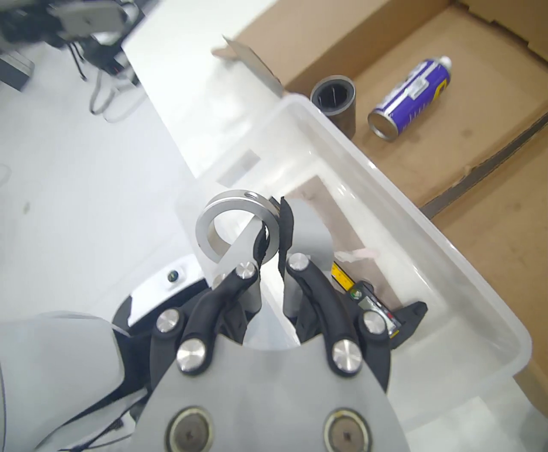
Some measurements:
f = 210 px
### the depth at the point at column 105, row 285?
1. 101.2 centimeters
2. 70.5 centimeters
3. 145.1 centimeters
3.

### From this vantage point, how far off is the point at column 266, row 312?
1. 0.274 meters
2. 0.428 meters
1.

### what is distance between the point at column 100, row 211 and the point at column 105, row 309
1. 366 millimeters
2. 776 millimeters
2.

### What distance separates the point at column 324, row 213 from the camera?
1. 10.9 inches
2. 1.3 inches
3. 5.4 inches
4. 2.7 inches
1.

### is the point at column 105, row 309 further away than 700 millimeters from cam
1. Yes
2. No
1.

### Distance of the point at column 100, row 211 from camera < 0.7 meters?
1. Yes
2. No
2.

